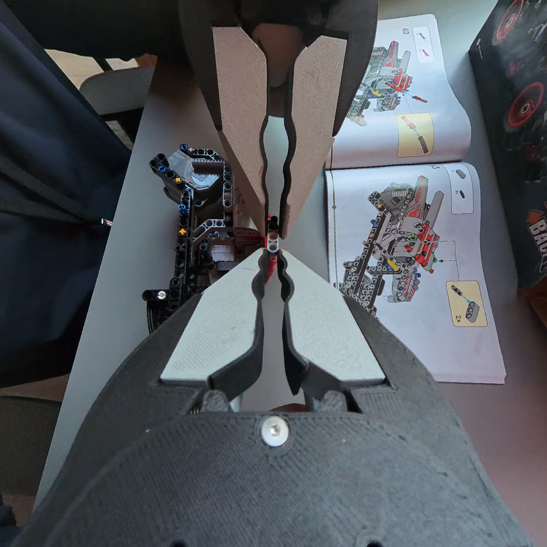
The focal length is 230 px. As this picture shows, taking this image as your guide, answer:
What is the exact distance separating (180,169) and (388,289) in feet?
0.666

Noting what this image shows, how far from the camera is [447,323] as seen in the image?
0.188 meters

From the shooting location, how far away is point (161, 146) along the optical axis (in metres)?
0.262

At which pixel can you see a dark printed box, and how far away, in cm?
[515,124], 19.1 cm

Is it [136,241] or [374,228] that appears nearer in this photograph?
[374,228]

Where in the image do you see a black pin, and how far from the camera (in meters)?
(273, 222), 0.150 meters

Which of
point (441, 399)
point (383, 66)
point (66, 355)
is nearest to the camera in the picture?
point (441, 399)

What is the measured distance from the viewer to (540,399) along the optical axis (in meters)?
0.169

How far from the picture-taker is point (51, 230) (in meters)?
0.235

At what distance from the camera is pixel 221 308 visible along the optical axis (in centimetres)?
8.9

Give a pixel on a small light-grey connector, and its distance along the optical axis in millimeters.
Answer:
(273, 241), 146 millimeters

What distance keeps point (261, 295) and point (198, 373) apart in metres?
0.055

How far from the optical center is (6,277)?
20.4 centimetres

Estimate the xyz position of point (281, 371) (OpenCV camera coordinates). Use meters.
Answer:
(0.007, 0.082, 0.193)

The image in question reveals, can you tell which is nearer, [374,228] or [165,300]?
[165,300]

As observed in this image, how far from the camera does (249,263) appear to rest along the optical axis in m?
0.116

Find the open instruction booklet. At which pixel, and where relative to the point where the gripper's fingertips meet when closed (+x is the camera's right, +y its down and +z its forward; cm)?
(414, 266), offset (12.3, 0.8, 4.7)

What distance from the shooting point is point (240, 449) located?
0.047 metres

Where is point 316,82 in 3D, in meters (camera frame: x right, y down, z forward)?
(0.022, -0.096, 0.115)

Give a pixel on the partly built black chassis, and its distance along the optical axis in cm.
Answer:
(189, 225), 17.3 cm

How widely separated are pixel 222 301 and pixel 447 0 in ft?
1.402

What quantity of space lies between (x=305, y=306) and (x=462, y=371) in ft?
0.568
